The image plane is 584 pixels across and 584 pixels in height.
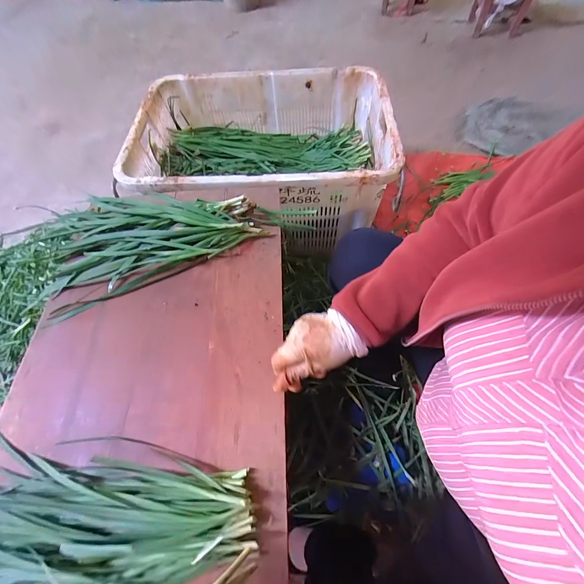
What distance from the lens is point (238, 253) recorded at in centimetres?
54.1

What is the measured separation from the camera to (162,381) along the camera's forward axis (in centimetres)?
43.7

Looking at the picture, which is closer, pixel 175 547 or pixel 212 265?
pixel 175 547

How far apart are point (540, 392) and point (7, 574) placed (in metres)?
0.547

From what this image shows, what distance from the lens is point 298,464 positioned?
587mm

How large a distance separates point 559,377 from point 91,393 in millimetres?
541

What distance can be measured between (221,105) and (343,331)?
86.6 centimetres

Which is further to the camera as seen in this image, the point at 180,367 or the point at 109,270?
the point at 109,270

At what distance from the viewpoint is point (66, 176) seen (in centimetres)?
119.4

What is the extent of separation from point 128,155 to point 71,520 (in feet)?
2.274

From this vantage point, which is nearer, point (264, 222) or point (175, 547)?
point (175, 547)

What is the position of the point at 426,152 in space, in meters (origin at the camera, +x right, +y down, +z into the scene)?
(0.528, -0.548, 1.125)

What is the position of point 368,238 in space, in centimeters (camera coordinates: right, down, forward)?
(12.5, -8.7, 46.6)

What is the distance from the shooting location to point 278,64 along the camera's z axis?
160.1cm

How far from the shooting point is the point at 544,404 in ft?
0.557

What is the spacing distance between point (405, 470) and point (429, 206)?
81.4cm

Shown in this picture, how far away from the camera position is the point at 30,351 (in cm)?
48.2

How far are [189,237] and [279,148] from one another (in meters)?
0.518

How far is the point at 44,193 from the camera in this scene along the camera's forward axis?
120.4 centimetres

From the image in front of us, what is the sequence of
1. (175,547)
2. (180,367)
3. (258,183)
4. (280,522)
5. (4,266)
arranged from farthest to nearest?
(4,266)
(258,183)
(180,367)
(280,522)
(175,547)

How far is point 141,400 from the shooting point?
16.67 inches

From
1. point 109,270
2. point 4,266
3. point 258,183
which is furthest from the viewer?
point 4,266

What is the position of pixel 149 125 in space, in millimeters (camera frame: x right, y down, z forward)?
(-377, -441, 761)
